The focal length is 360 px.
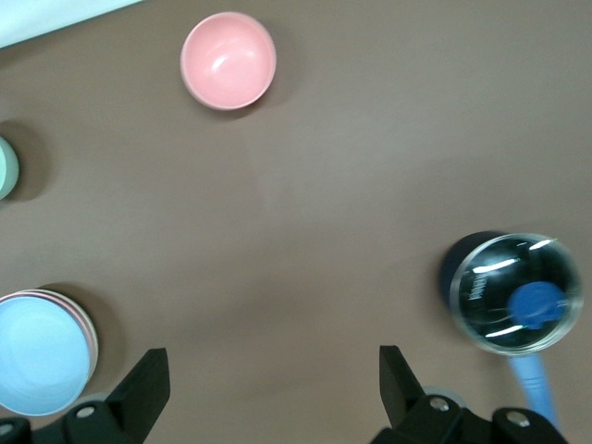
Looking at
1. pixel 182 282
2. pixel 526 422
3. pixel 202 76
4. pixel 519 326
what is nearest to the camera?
pixel 526 422

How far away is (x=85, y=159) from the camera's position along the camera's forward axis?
593mm

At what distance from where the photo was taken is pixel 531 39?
1.752 ft

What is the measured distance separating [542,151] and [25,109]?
83.7 centimetres

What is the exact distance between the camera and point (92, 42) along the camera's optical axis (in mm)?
573

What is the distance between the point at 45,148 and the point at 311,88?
45.4cm

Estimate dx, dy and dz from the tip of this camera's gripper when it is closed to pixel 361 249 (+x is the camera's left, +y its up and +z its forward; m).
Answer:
(-0.112, 0.018, 0.417)

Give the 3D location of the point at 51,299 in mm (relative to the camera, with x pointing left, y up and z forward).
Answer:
(392, -120, 563)

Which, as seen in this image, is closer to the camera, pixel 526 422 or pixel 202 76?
pixel 526 422

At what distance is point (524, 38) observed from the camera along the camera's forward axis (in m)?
0.535

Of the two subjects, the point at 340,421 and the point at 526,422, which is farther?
the point at 340,421

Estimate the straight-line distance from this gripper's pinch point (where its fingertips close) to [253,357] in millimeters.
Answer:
481

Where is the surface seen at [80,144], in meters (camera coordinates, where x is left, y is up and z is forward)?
(0.362, 0.131, 0.591)

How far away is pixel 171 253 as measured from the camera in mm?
601

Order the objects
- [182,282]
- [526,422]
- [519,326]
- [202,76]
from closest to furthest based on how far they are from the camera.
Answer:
1. [526,422]
2. [519,326]
3. [202,76]
4. [182,282]

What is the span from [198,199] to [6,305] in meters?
0.357

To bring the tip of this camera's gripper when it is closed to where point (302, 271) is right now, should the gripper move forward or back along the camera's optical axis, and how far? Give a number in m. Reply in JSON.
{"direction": "forward", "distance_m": 0.425}

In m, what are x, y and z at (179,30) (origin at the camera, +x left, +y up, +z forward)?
(0.188, 0.307, 0.563)

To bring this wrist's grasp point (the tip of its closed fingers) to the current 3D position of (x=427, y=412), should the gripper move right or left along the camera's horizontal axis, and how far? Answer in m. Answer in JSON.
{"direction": "right", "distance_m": 0.047}

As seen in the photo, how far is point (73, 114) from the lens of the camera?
0.587 meters

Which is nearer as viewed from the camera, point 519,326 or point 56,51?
point 519,326

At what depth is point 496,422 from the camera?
0.096 m

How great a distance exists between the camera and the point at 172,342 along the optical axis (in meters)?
0.614

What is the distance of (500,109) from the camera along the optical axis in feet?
1.794

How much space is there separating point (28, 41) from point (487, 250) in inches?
30.72

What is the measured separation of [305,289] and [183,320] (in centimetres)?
21.7

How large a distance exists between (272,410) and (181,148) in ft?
1.538
